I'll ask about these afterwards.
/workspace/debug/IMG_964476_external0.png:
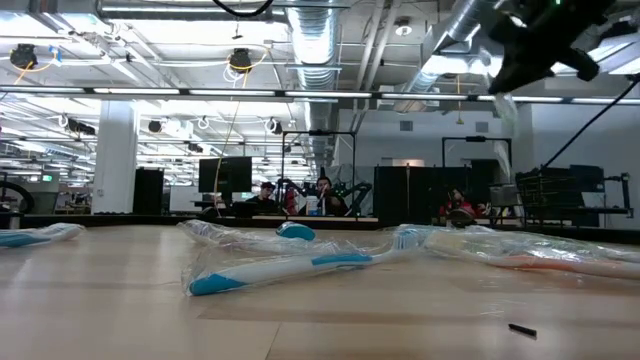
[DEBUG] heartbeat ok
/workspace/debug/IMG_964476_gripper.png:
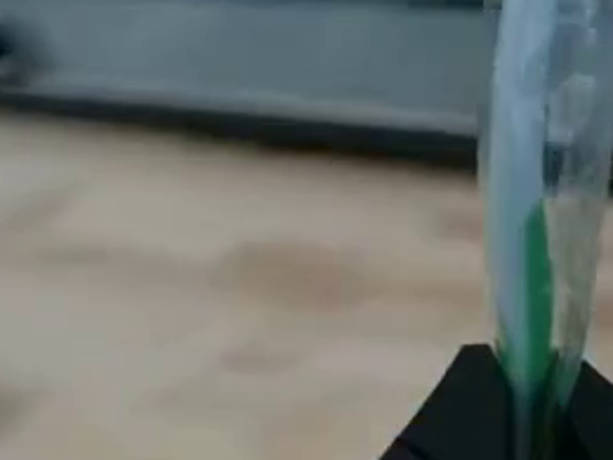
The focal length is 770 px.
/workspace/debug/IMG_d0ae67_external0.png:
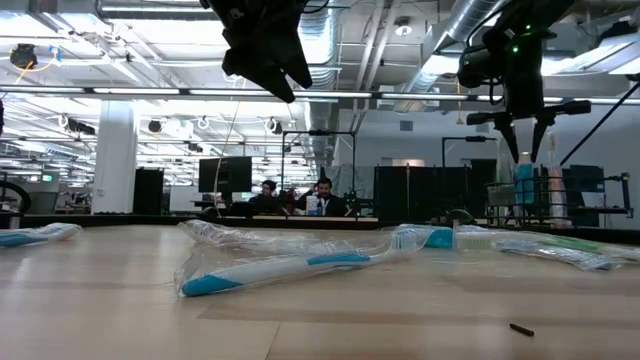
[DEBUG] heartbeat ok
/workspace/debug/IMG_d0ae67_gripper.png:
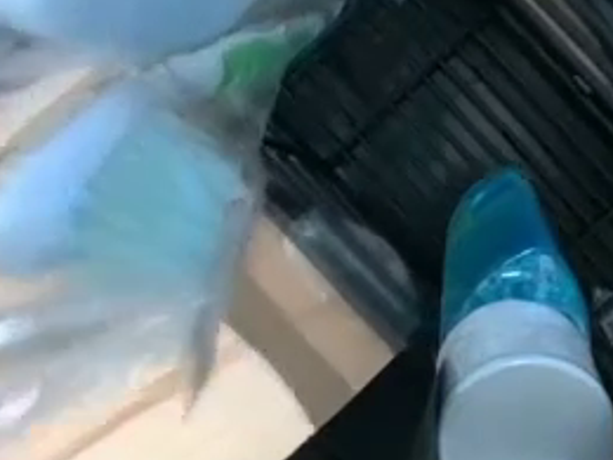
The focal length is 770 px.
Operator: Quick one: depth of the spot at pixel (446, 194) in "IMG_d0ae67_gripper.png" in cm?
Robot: 23.4 centimeters
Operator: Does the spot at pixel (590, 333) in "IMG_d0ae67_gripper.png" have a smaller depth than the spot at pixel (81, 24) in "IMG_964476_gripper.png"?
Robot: Yes
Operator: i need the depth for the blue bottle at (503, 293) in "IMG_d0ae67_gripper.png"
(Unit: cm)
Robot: 10.7 centimeters
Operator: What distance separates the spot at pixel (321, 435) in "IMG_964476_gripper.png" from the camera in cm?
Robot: 36.2 centimeters
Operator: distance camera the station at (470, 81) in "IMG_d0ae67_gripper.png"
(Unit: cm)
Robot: 23.2 centimeters
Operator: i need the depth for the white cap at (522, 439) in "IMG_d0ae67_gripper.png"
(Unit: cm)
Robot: 8.8 centimeters
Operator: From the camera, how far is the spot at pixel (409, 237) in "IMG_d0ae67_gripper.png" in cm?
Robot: 23.7 centimeters
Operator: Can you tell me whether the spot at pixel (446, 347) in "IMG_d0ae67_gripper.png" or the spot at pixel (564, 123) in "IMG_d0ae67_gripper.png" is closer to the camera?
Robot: The spot at pixel (446, 347) in "IMG_d0ae67_gripper.png"
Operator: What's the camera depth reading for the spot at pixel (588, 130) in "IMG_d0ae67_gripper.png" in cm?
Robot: 22.3 centimeters
